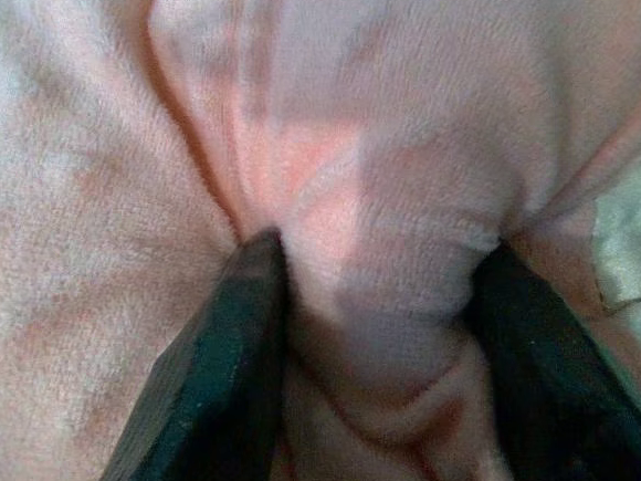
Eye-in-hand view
- Estimate how far from the lens the spot at pixel column 390, row 134 is.
1. 16.9 centimeters
2. 11.1 centimeters
3. 7.3 centimeters
4. 4.8 centimeters
- 3.
- depth from camera for the spot at pixel column 90, row 207
1. 5.0 centimeters
2. 8.6 centimeters
- 2.
- The spot at pixel column 235, row 148 — depth?
1. 6.1 centimeters
2. 9.3 centimeters
- 2.
- Straight-line distance, the spot at pixel column 287, row 463 to the spot at pixel column 235, row 148?
1. 6.1 centimeters
2. 11.5 centimeters
- 1.
- depth from camera for the spot at pixel column 379, row 12
1. 5.0 centimeters
2. 7.2 centimeters
3. 15.1 centimeters
4. 10.4 centimeters
- 2.
